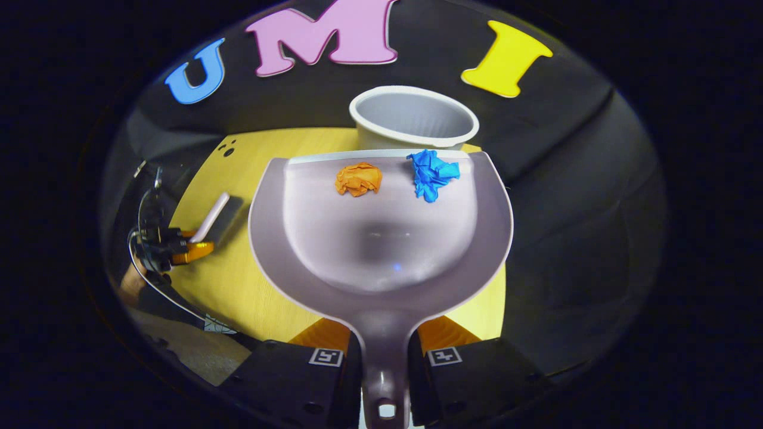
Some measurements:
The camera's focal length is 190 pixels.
<question>How wide does the hand have to open to take the orange paper ball seen at [358, 179]? Reply in plain English.</question>
<answer>My estimate is 4.5 centimetres.</answer>
<question>How far is the orange paper ball seen at [358, 179] from me, looking through this camera? Reply in plain English.</question>
<answer>The camera is 16.3 centimetres from the orange paper ball seen at [358, 179].</answer>
<question>Judging from the image, how far is the pale lilac dustpan seen at [381, 251] from the orange paper ball seen at [358, 179]? Reply in plain English.</question>
<answer>Somewhere around 7.4 centimetres.</answer>
<question>Estimate how far from the lens the pale lilac dustpan seen at [381, 251] is. Reply in plain English.</question>
<answer>Its depth is about 16.0 centimetres.</answer>
